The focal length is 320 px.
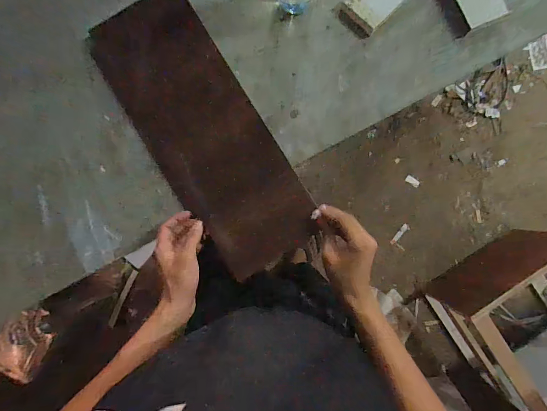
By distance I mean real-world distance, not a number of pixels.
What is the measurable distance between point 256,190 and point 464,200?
1135 mm

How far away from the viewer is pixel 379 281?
1.295m

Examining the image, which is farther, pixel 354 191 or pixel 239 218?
pixel 354 191

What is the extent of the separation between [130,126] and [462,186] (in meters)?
1.275

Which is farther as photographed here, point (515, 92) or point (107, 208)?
point (515, 92)

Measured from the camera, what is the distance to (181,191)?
516 mm

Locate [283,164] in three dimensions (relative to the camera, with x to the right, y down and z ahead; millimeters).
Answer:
(17, -66, 501)

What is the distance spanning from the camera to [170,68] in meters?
0.516

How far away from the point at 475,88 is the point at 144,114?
127.5 centimetres

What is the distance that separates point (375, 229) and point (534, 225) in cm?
62.2

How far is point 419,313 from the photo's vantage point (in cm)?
131.2

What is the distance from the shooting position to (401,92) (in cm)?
50.3

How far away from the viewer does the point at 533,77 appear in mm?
1183

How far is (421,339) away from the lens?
1319 millimetres

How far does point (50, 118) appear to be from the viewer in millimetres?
533

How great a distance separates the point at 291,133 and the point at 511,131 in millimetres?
1180

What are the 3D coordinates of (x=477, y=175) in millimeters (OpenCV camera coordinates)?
(841, -125, 1261)

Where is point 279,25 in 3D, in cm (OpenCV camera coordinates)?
(1.1, -29.9, 51.4)

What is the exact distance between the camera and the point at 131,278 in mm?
519

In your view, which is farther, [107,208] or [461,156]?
[461,156]

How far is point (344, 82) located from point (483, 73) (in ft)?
3.472
